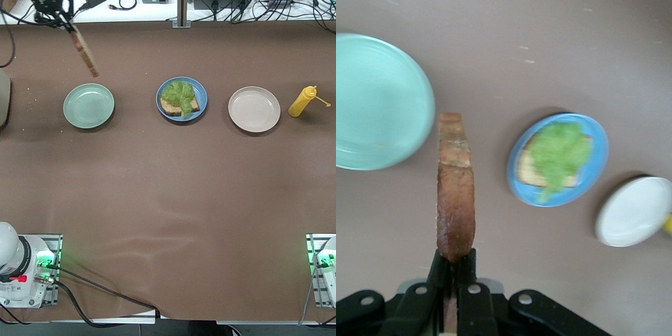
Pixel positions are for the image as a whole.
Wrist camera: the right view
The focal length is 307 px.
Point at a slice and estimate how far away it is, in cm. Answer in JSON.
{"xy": [456, 194], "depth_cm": 13.8}
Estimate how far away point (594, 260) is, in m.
0.714
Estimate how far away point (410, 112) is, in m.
0.446
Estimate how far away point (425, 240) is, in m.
0.563
